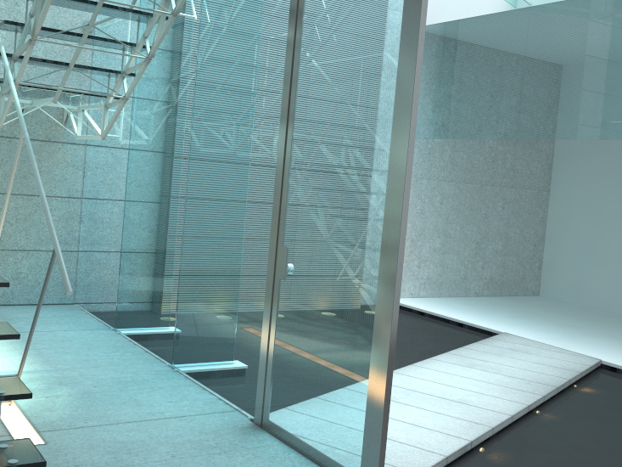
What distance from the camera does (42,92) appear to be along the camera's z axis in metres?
4.78

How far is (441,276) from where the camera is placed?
25.7 ft

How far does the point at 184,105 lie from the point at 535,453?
2526mm

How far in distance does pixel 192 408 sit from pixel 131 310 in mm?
1374

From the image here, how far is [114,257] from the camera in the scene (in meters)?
5.00

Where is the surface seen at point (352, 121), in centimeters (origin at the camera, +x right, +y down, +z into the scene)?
(16, -42, 285)

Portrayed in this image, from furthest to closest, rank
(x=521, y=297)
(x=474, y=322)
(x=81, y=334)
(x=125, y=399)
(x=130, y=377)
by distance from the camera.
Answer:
(x=521, y=297)
(x=474, y=322)
(x=81, y=334)
(x=130, y=377)
(x=125, y=399)

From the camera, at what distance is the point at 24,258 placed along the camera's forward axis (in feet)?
18.0

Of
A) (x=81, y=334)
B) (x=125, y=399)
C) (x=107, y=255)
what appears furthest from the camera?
(x=107, y=255)

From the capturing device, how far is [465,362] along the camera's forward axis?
4938mm

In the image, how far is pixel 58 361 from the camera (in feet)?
13.4

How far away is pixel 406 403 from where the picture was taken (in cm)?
389

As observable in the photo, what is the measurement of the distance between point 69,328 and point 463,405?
257 centimetres

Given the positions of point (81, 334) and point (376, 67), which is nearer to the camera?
point (376, 67)

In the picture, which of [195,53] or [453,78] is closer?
[195,53]

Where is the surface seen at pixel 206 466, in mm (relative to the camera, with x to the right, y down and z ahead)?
(-390, 870, 2830)

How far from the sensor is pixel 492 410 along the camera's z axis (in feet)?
12.8

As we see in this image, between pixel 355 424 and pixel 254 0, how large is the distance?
6.54 feet

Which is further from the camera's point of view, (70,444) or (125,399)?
(125,399)

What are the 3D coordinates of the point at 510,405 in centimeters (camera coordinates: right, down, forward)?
(106, 91, 403)

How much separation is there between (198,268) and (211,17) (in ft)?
4.32

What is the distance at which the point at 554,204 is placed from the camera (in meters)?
8.59

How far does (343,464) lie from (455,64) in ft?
15.5
